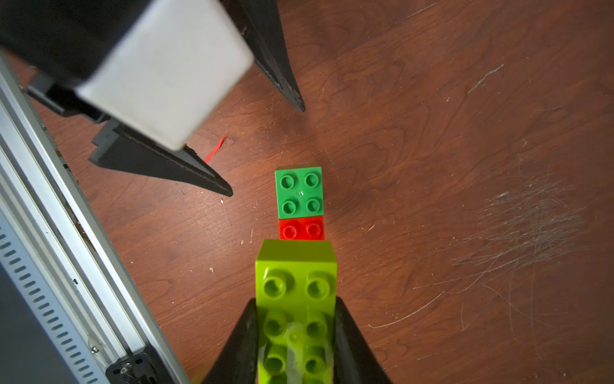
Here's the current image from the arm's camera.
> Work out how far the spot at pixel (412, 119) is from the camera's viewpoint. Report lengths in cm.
Approx. 27.2 centimetres
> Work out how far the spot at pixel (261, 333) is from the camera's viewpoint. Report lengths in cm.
Approx. 8.9 centimetres
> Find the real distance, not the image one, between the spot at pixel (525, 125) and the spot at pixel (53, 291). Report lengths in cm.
Approx. 65.9 centimetres
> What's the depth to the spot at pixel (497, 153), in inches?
Approx. 11.2 inches
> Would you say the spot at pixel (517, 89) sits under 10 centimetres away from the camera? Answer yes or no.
No
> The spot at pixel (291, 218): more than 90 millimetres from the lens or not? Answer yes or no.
Yes
